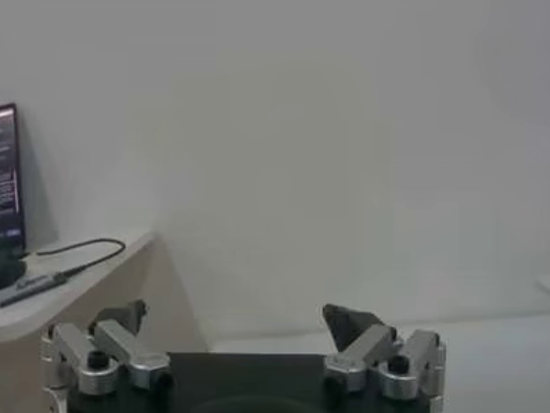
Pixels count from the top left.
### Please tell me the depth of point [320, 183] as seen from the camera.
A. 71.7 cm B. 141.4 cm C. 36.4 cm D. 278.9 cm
A.

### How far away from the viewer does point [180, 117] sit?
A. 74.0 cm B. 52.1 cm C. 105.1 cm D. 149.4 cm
A.

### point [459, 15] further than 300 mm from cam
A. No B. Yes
B.

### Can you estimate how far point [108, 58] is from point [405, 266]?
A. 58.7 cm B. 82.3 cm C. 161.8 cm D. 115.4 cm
A.

